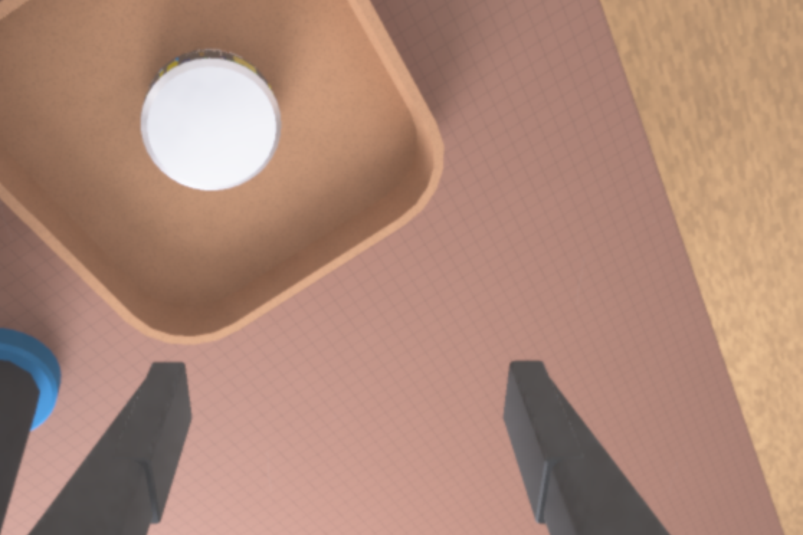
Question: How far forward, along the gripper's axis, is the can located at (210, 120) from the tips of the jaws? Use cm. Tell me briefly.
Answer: 23.5cm forward.

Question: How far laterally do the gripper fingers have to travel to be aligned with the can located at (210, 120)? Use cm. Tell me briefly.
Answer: 8.2cm to the left, roughly.

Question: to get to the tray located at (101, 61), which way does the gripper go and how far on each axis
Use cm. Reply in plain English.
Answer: 15.1cm to the left, 3.7cm up and 25.5cm forward, relative to the hand.

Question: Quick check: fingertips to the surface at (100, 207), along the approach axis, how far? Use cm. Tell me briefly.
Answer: Still 25.3cm.

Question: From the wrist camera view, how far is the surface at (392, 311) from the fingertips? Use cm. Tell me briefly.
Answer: Looks like 35.7cm.

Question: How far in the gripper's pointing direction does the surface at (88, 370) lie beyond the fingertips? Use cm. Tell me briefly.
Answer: About 25.3cm, forward only.

